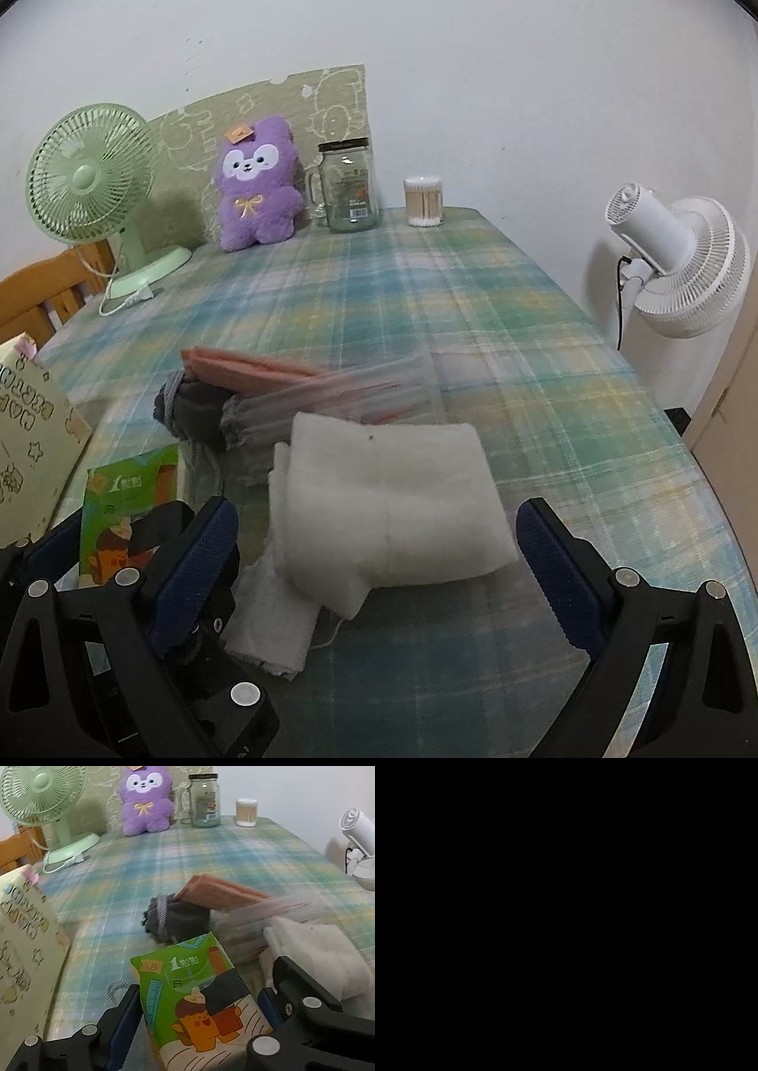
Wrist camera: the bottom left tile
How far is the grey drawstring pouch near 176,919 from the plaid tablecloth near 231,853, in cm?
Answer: Somewhere around 22.1 cm.
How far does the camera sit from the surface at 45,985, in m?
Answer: About 0.140 m from the camera.
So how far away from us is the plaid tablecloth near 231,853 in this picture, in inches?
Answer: Depth: 13.5 in.
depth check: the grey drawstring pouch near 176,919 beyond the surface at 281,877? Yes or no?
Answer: no
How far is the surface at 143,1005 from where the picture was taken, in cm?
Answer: Its depth is about 9.5 cm.
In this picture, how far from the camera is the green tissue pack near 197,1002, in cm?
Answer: I'd say 9.5 cm.
